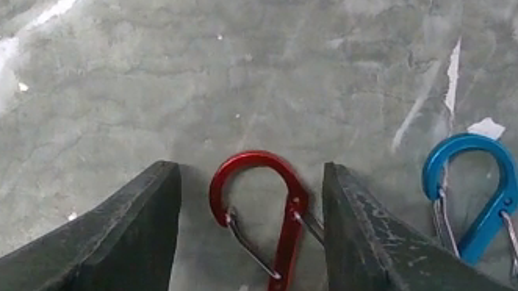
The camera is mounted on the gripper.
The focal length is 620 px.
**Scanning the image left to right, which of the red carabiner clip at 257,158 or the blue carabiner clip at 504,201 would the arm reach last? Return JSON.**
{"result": "the blue carabiner clip"}

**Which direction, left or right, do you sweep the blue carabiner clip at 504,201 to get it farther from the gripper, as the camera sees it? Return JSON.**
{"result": "right"}

